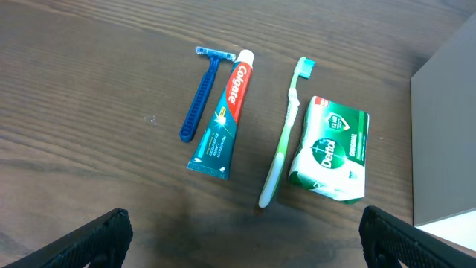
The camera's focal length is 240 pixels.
For alignment with the toothbrush at x=305, y=65, how much vertical motion in the tool frame does the gripper need? Report lengths in cm. Round it. Spell it out.
two centimetres up
Estimate the sideways and vertical offset of the blue razor from the gripper's line of sight. Report lengths in cm. Round it. Spell it out.
two centimetres to the left / three centimetres up
Tell me how much farther the gripper must advance to line up with the blue razor. Report lengths in cm. Round it. Spell it out.
twenty-one centimetres
need to line the fingers up with the toothpaste tube at x=210, y=161, which way, left or right?
left
do i go right to grab the green soap pack?
yes
Gripper needs to go left or right to reach the toothbrush at x=305, y=65?
right
